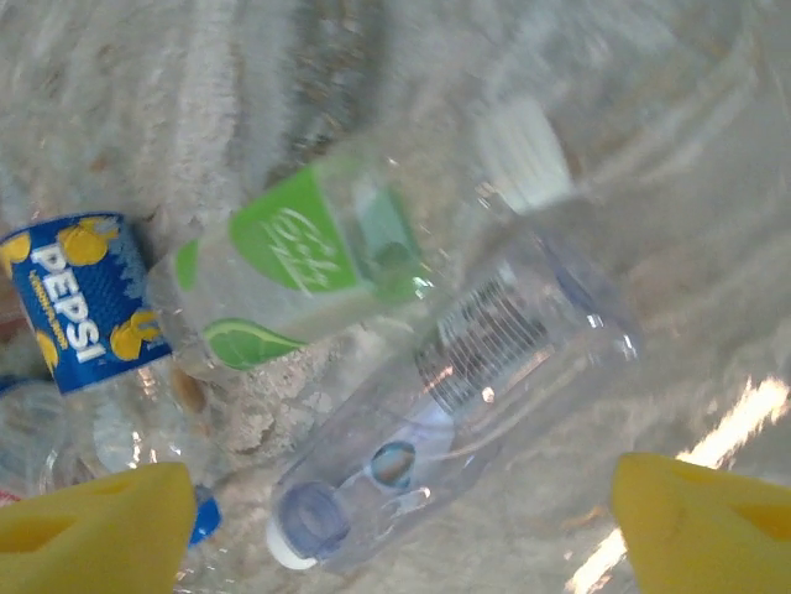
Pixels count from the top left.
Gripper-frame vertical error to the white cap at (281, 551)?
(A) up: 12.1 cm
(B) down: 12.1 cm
(B)
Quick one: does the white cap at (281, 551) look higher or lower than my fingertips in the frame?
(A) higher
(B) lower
(B)
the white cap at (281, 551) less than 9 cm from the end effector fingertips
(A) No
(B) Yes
(A)
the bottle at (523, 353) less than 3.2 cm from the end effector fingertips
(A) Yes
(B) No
(B)
